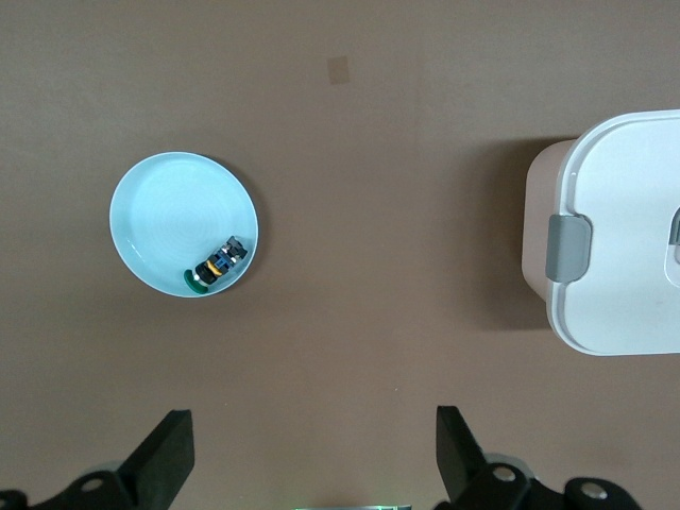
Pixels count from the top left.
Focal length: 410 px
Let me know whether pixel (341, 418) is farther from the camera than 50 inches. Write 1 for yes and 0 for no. 0
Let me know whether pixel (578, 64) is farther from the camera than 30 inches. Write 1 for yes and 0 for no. 0
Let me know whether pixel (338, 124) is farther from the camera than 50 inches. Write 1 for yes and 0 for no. 0
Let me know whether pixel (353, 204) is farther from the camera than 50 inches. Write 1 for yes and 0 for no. 0
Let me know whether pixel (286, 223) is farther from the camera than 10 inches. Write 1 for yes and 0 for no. 1
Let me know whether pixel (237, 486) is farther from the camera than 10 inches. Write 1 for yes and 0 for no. 1
